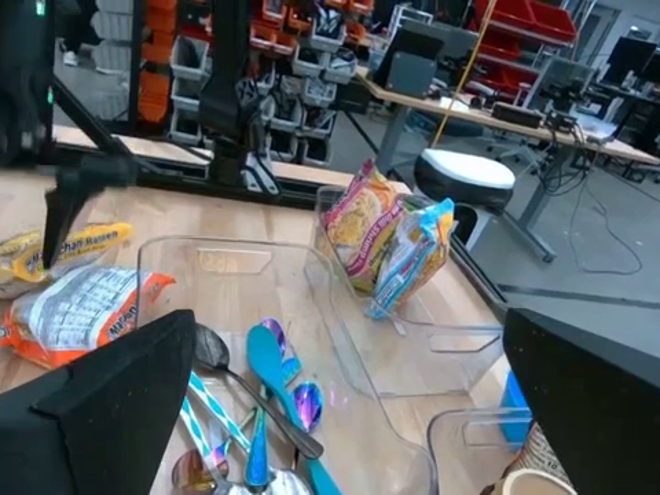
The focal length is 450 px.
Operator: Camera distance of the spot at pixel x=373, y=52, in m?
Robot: 2.40 m
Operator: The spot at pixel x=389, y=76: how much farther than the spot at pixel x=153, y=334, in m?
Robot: 2.13 m
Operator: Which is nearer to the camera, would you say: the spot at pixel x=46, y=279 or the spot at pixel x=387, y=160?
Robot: The spot at pixel x=46, y=279
